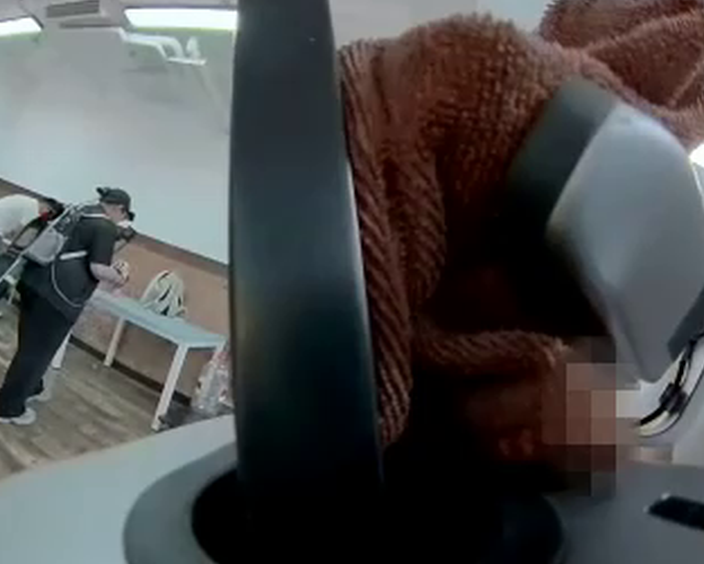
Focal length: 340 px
1. Give the depth of the surface at (531, 21) relative to the camera. Roughly is fine. Spell it out.
one hundred ninety-three centimetres
2. Find the difference in distance from the camera, the surface at (208, 206) versus the surface at (517, 5). Roughly is fine. Spell it out.
one hundred sixty-two centimetres
3. Please compare the surface at (41, 134) and the surface at (64, 14) and say which is nearer to the camera.
the surface at (64, 14)
4. How far from the surface at (517, 5) is the surface at (531, 21)? Roughly is fine. Spell it out.
sixteen centimetres
5. Say which is nearer to the lens: the surface at (138, 39) or the surface at (179, 260).
the surface at (138, 39)
6. Report the point-to-point distance between the surface at (41, 134) and the surface at (138, 39). Roughly is fine. Spell it out.
three hundred centimetres
